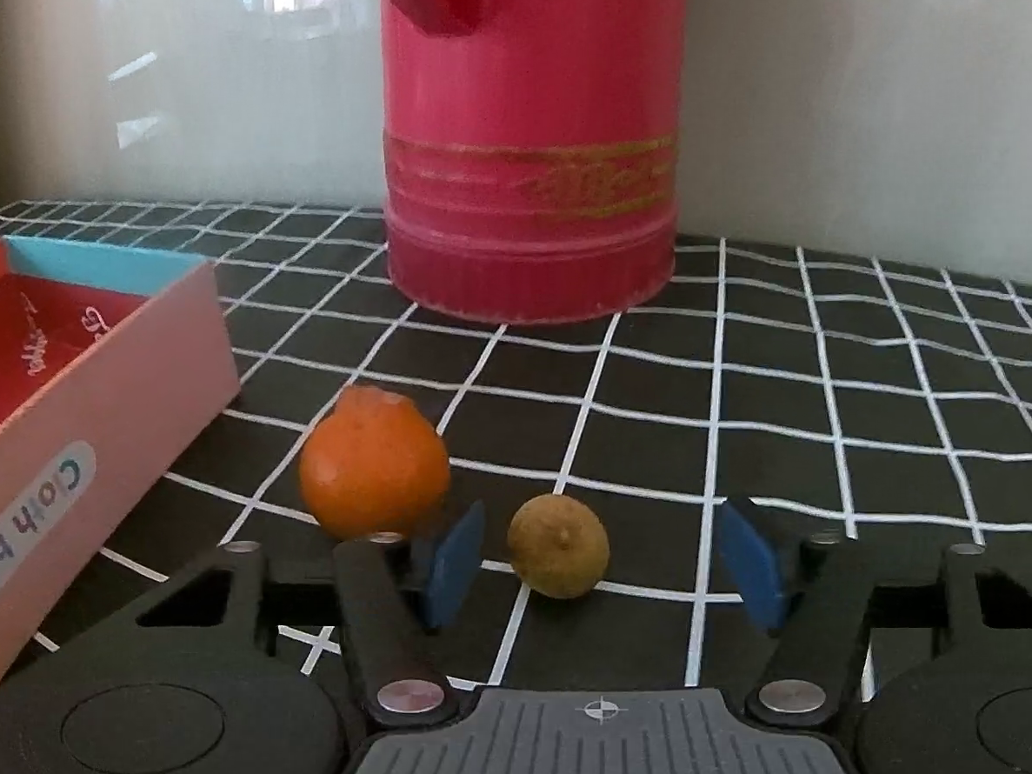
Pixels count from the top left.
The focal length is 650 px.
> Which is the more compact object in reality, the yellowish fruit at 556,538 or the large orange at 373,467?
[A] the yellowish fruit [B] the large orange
A
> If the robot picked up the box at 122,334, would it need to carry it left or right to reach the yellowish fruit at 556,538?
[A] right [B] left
A
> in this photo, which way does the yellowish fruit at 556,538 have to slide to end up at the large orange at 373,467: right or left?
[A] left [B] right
A
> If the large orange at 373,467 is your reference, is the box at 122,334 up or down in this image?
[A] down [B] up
B
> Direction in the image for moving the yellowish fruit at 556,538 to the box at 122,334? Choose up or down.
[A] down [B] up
B
